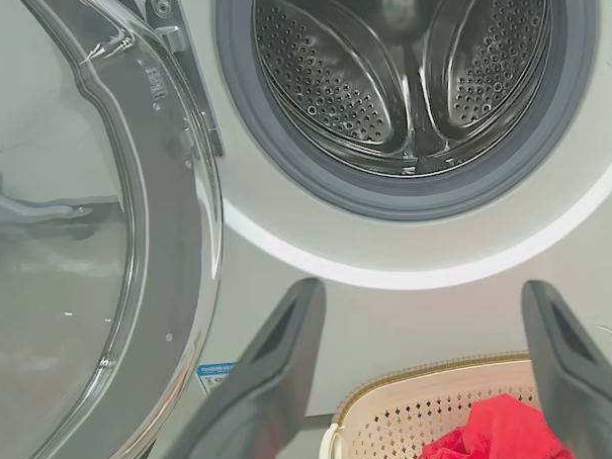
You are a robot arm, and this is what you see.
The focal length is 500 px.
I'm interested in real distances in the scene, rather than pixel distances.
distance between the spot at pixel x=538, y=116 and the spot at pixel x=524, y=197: 8.4 centimetres
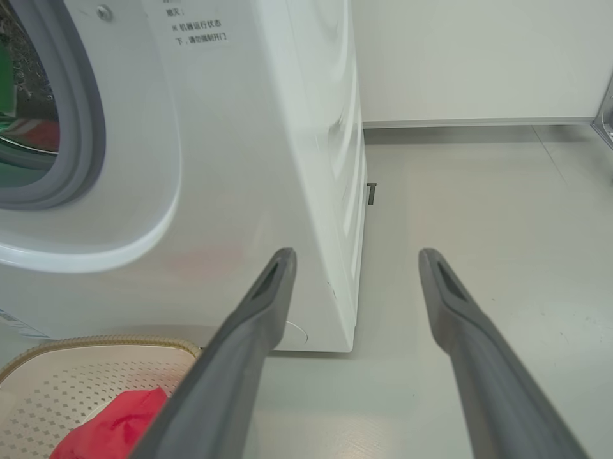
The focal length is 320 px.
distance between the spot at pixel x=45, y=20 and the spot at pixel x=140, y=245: 19.1 centimetres
